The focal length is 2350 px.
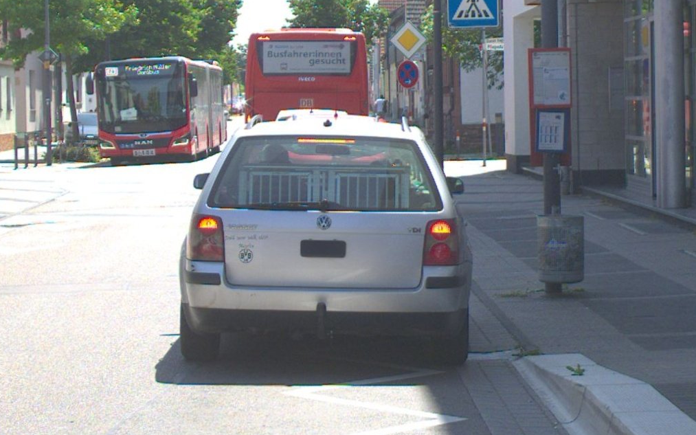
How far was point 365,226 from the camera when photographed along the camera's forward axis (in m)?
13.1

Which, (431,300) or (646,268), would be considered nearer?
(431,300)

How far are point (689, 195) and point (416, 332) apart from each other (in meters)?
15.7

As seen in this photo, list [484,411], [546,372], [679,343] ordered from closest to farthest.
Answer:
1. [484,411]
2. [546,372]
3. [679,343]

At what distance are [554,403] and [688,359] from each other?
5.48 ft

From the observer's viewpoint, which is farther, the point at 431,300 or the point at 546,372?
the point at 546,372

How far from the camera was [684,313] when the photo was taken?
55.1 feet

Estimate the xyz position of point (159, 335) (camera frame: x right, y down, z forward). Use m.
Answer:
(-1.24, 0.77, 15.50)

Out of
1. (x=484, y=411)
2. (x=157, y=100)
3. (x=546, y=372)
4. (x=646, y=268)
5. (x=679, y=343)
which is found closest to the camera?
(x=484, y=411)

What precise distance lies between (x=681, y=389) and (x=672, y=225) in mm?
15642

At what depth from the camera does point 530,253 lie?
23616 mm

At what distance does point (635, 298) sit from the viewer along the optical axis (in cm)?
1814

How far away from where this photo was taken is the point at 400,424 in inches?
446

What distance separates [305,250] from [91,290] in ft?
21.0

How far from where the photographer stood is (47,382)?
13.0 meters

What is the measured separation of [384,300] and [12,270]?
961 cm

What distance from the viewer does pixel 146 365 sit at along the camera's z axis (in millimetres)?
13728

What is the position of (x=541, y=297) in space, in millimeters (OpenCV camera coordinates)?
(1509, 622, 18344)

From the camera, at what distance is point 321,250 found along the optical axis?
13.2m

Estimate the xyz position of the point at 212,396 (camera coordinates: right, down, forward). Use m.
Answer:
(-0.71, 0.93, 12.36)

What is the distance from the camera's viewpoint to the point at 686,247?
2307 cm

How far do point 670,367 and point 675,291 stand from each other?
558 cm

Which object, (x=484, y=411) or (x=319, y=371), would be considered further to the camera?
(x=319, y=371)
